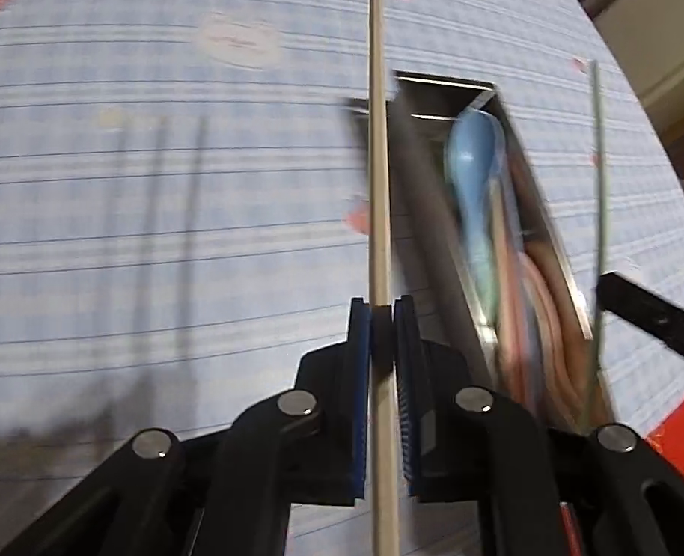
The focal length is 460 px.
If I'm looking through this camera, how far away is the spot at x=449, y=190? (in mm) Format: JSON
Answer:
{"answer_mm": 298}
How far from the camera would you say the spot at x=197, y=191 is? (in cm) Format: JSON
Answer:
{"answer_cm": 25}
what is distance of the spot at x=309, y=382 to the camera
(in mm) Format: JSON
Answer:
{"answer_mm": 91}
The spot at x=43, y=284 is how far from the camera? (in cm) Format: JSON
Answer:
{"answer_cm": 20}
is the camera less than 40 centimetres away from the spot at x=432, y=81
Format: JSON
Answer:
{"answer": true}
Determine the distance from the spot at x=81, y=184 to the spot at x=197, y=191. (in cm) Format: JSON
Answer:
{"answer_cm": 7}
